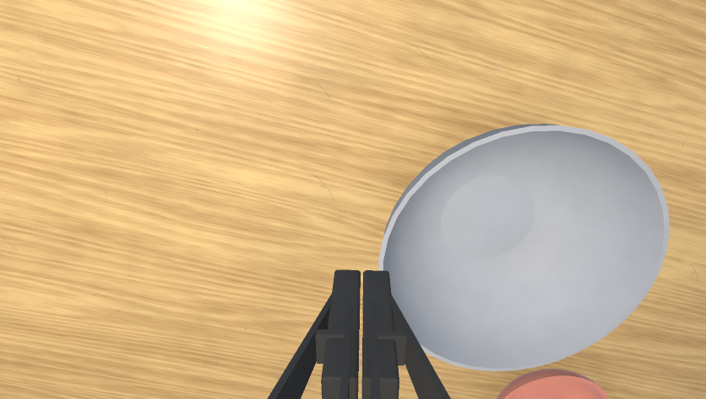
camera depth of the bowl at (524,246) - 31.7 cm.
camera depth of the point at (144,57) - 26.1 cm.
camera depth of the point at (205,232) - 31.4 cm.
camera depth of the point at (644,7) - 25.2 cm.
camera depth of the point at (457,296) - 31.7 cm.
camera depth of the point at (18,210) - 30.4 cm.
